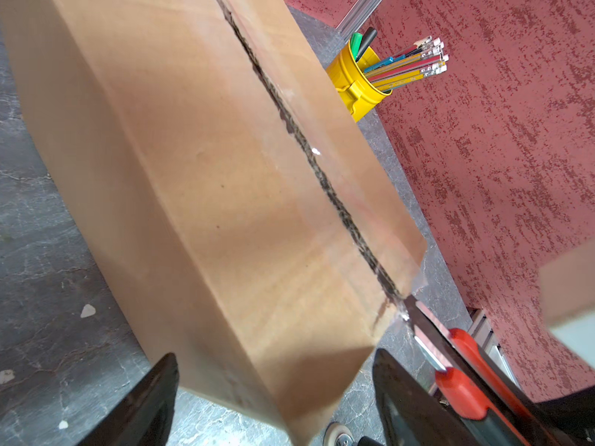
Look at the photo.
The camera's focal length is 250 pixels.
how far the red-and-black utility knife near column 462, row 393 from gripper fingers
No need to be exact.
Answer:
Around 8 cm to the red-and-black utility knife near column 462, row 393.
